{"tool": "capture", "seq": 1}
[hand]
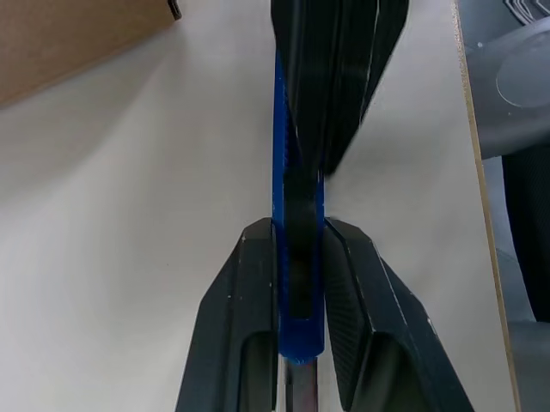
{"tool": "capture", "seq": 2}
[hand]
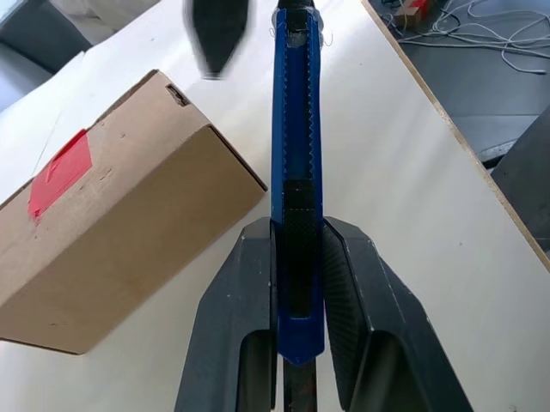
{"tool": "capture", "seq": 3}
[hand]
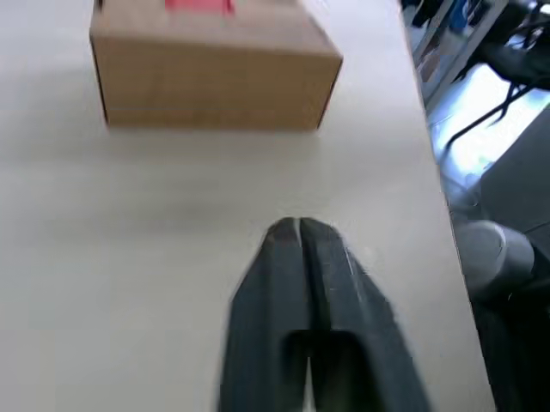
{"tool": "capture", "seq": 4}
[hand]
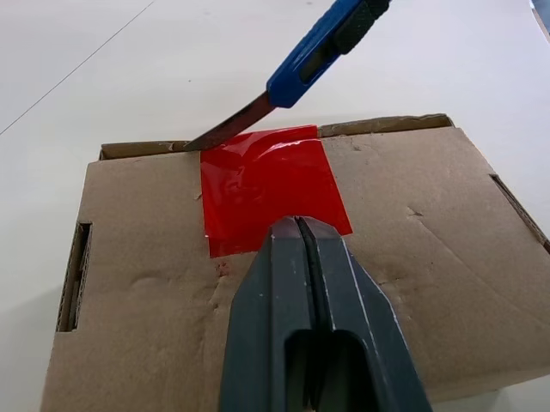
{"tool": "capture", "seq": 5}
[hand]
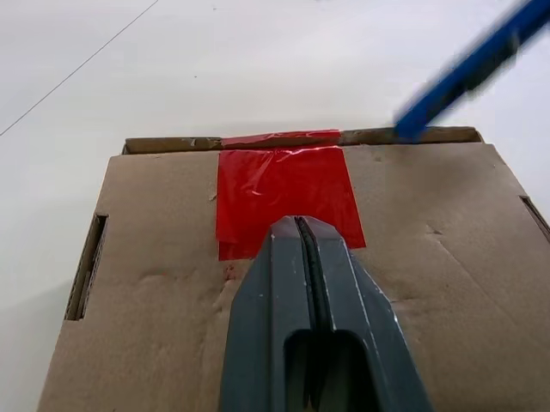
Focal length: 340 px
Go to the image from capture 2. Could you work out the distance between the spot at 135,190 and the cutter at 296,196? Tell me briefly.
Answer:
~9.5 cm
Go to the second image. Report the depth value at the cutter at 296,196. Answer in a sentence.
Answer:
It's roughly 9.3 cm from the lens.
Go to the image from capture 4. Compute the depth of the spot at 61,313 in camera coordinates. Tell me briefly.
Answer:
8.9 cm.
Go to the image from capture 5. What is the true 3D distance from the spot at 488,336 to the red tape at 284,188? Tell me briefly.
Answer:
Estimated: 7.1 cm.
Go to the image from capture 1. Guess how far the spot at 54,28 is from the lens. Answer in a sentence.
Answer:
The camera is 9.8 cm from the spot at 54,28.
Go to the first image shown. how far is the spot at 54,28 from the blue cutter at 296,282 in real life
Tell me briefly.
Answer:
Estimated: 10.1 cm.
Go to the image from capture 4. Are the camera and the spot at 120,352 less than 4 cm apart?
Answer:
No
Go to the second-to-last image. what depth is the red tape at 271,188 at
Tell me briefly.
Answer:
11.4 cm, roughly.
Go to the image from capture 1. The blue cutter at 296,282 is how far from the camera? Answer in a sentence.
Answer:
I'd say 9.3 cm.
